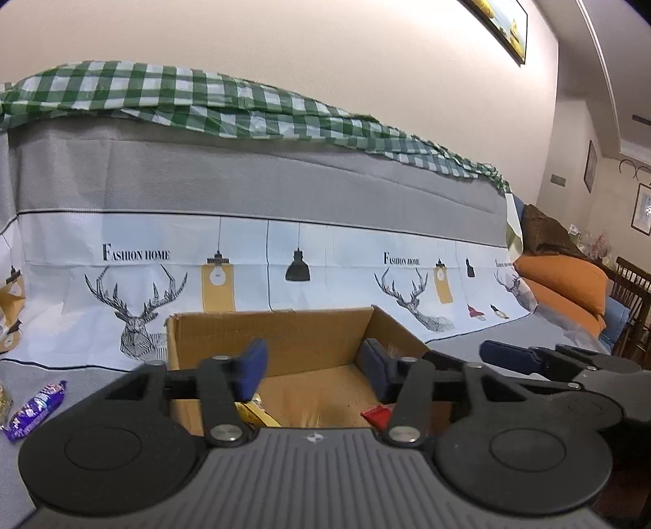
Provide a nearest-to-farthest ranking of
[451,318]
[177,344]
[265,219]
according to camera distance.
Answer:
[177,344] → [265,219] → [451,318]

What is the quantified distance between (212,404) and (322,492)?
3.9 centimetres

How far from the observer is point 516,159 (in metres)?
1.28

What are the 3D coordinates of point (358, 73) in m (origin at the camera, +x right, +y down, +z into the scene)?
(0.116, -0.563, 0.716)

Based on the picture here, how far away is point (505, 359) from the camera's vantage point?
0.18 meters

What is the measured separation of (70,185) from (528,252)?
1.55 metres

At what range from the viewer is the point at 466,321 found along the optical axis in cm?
76.5

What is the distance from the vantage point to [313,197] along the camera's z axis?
2.044 ft

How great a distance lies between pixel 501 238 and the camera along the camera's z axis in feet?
3.59

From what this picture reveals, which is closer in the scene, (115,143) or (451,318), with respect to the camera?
(115,143)

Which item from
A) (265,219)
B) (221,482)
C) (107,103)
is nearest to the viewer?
(221,482)

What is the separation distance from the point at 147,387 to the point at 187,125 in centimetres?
49.7

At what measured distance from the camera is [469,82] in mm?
930

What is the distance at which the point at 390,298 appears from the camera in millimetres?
723

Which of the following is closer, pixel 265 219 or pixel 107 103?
pixel 107 103

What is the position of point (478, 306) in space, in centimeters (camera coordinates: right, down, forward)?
(51.0, 10.6, 85.9)

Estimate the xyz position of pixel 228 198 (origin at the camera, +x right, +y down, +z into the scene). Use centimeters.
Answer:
(-16.5, -13.7, 53.0)

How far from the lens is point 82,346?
33.4 cm

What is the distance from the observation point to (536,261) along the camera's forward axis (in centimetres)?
105.2

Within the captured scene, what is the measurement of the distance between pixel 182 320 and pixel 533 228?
1427 mm

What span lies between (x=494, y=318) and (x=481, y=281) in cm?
16.0

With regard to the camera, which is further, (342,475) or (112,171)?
(112,171)

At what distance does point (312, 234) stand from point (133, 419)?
1.943 ft
